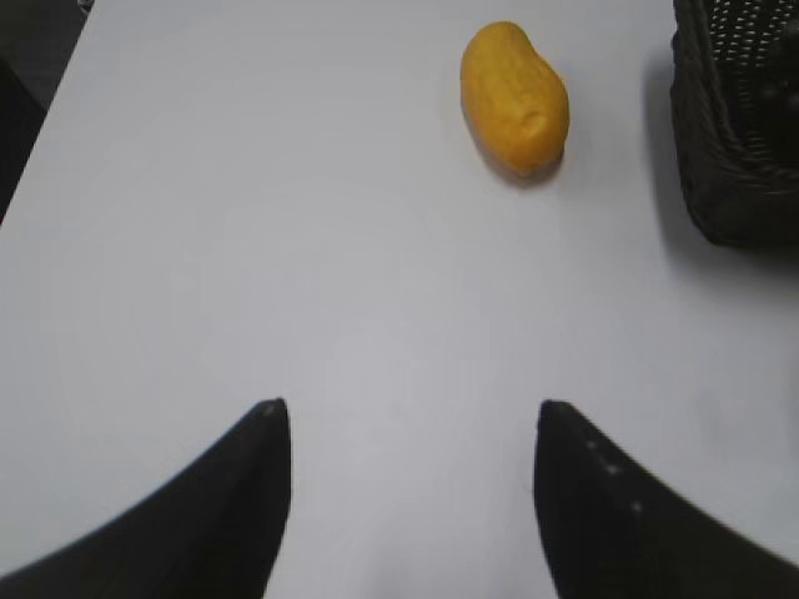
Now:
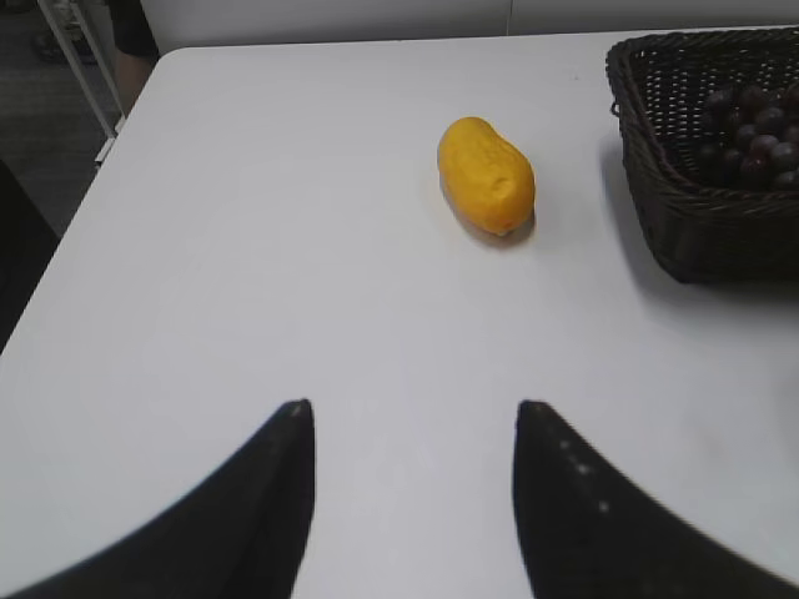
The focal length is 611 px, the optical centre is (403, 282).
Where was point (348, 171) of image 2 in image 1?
[359, 76]
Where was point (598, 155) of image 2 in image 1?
[643, 75]
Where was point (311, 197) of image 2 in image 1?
[317, 108]
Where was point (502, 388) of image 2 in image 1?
[511, 351]
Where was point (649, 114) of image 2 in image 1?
[712, 37]
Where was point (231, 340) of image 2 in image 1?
[229, 277]
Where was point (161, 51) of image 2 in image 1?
out of view
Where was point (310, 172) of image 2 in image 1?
[316, 75]
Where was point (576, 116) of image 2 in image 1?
[623, 20]
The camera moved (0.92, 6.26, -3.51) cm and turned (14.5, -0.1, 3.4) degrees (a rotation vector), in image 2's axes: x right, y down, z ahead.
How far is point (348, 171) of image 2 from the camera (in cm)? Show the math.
Same point in image 1: (359, 76)
Lens distortion: small
Corrected for the turn = (359, 76) rotated by (-14.5, 0.1, -3.4) degrees = (355, 241)
Shift in y = 241 − 171 = 70 px
Pixels from centre = 241 − 282 = -41 px
Depth = (focal length × move down − pixels from centre × move ahead) ÷ shift = (611 × 6.26 − (-41) × (-3.51)) ÷ 70 = (3824.86 − 143.91) ÷ 70 = 3680.95 ÷ 70 = 52.6 cm
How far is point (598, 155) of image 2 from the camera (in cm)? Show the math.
Same point in image 1: (643, 75)
Lens distortion: small
Corrected for the turn = (643, 75) rotated by (-14.5, 0.1, -3.4) degrees = (624, 224)
Shift in y = 224 − 155 = 69 px
Pixels from centre = 224 − 282 = -58 px
Depth = (focal length × move down − pixels from centre × move ahead) ÷ shift = (611 × 6.26 − (-58) × (-3.51)) ÷ 69 = (3824.86 − 203.58) ÷ 69 = 3621.28 ÷ 69 = 52.5 cm
